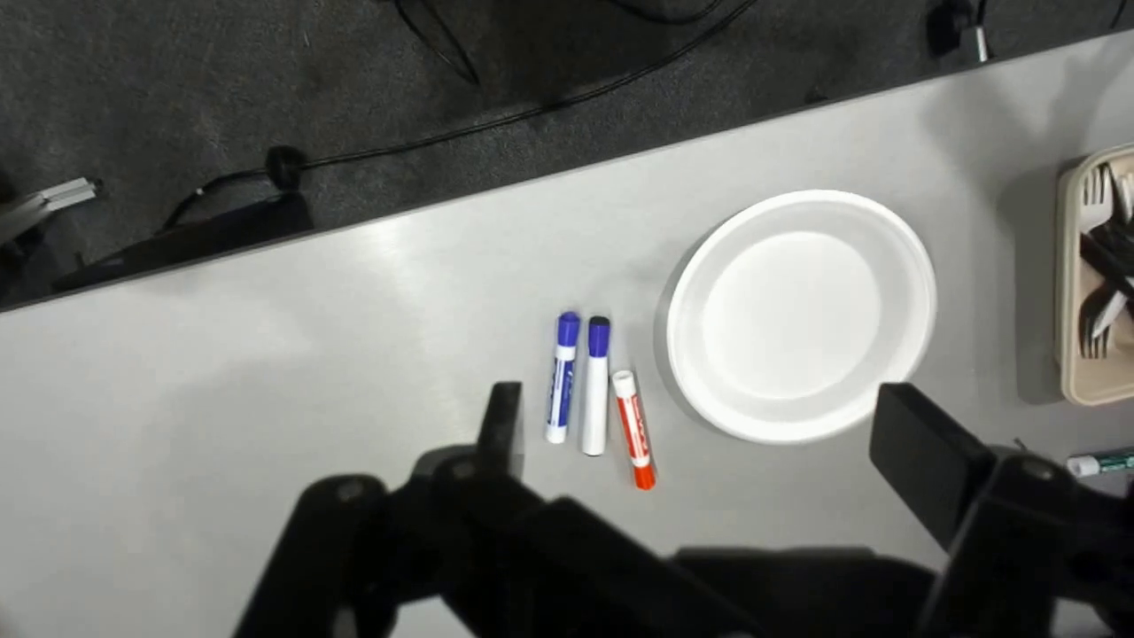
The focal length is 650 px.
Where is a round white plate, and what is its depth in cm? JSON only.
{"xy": [802, 316], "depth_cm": 56.2}
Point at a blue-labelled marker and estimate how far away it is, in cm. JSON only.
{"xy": [562, 380], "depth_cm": 56.1}
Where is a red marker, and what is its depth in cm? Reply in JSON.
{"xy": [634, 431], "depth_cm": 57.6}
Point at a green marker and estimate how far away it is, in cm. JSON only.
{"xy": [1104, 463], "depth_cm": 61.0}
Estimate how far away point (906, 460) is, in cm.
14.3
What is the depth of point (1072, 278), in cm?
50.5
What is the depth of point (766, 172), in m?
0.519
